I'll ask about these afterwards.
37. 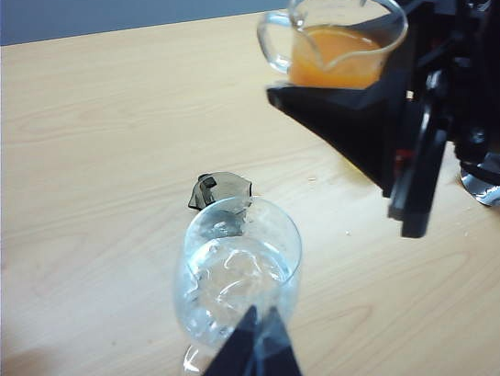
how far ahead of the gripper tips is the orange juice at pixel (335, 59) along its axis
Something like 138 mm.
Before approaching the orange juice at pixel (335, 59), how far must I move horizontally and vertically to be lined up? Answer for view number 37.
It needs 25 mm right and 22 mm up.
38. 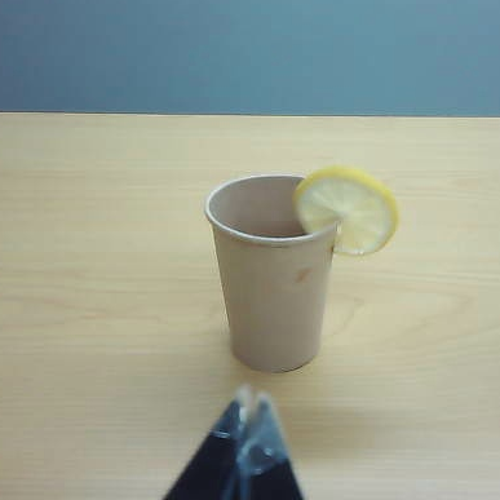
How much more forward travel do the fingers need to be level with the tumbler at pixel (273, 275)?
Still 171 mm.
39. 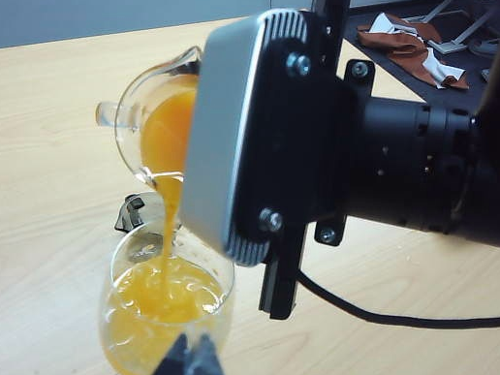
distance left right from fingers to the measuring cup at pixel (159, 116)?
Looks like 27 mm left.
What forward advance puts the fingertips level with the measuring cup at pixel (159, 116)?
Roughly 131 mm ahead of the tips.
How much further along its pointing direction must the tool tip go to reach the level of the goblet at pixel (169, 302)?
114 mm forward.
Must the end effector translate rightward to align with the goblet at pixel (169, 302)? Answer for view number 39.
no
